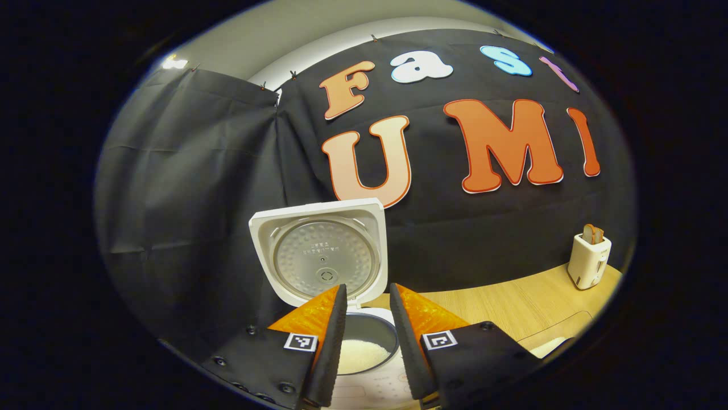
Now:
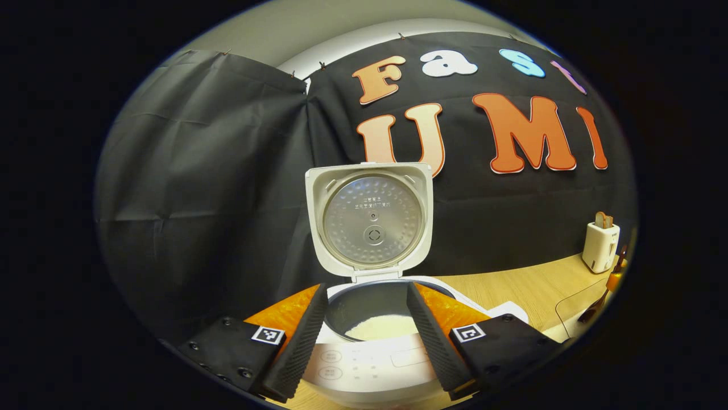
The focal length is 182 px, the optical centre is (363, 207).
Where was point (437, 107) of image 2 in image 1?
[403, 120]
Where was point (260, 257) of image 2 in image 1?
[238, 281]
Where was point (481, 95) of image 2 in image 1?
[454, 102]
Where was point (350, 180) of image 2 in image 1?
[295, 226]
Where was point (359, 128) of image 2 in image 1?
[324, 147]
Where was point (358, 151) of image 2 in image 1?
[325, 171]
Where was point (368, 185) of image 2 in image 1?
[314, 231]
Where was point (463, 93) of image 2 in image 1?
[435, 100]
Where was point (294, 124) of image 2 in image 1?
[263, 143]
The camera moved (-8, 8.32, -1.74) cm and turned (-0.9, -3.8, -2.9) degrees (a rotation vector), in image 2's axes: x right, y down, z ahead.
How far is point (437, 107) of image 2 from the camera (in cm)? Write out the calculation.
Match in image 1: (403, 120)
Lens distortion: too large to triangulate
Depth ≈ 50.6 cm
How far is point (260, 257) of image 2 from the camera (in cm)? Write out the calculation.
Match in image 1: (238, 281)
Lens distortion: too large to triangulate
Depth ≈ 59.2 cm
